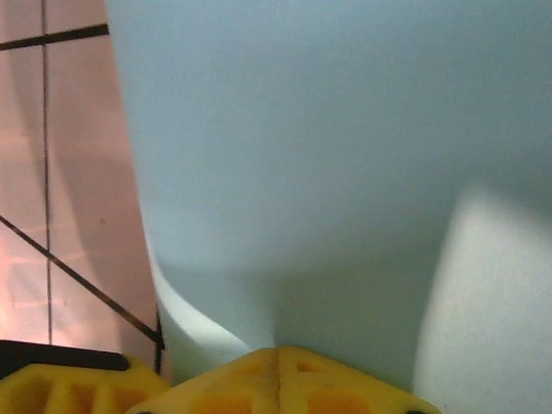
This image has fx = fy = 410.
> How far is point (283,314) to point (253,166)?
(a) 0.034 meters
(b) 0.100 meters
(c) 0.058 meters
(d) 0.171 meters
a
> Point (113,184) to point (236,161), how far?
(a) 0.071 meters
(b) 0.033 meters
a
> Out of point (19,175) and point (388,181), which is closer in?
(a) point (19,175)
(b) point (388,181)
b
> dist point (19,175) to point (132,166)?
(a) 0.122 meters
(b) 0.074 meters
a
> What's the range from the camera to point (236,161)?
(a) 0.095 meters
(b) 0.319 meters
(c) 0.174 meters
a
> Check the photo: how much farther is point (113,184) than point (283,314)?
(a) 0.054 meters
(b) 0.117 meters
a
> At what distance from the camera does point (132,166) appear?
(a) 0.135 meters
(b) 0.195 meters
a
